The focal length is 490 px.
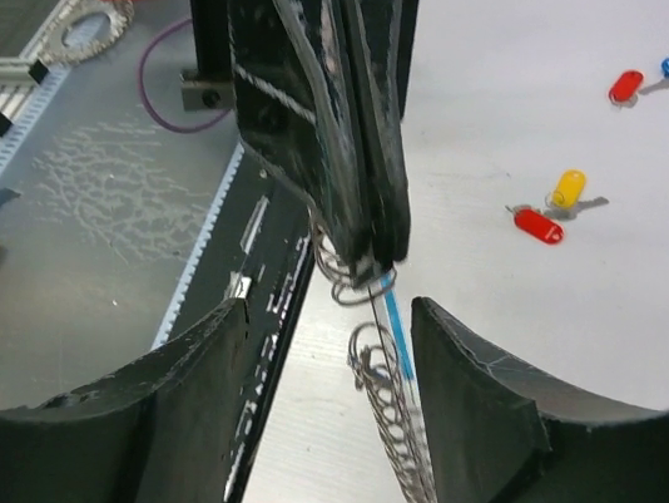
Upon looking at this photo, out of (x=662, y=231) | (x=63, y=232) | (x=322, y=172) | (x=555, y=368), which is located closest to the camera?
(x=322, y=172)

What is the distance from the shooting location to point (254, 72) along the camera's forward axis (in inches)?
5.81

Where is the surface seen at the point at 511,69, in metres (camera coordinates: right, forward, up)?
(0.210, 0.575, 0.215)

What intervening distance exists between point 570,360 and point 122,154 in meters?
0.57

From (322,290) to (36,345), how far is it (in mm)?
315

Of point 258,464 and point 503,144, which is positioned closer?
point 258,464

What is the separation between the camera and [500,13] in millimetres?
623

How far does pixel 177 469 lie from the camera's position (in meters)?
0.08

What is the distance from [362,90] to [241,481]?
0.40 metres

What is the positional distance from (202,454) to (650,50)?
0.65 m

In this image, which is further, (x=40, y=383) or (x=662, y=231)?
(x=40, y=383)

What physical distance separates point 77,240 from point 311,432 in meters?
0.37

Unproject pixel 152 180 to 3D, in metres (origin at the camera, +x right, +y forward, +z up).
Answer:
(-0.225, 0.601, 0.088)

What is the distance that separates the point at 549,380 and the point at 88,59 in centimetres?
85.0

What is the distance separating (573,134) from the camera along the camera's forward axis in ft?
1.69

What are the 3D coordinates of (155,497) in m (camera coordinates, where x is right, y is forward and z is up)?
(-0.026, 0.070, -0.035)

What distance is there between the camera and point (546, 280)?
0.45 m

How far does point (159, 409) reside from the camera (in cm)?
7.1

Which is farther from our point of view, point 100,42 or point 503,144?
point 100,42

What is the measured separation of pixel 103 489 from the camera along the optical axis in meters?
0.06

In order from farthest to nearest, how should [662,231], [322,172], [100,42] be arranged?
[100,42] → [662,231] → [322,172]

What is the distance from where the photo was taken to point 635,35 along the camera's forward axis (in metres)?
0.56

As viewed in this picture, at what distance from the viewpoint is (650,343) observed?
0.40 m
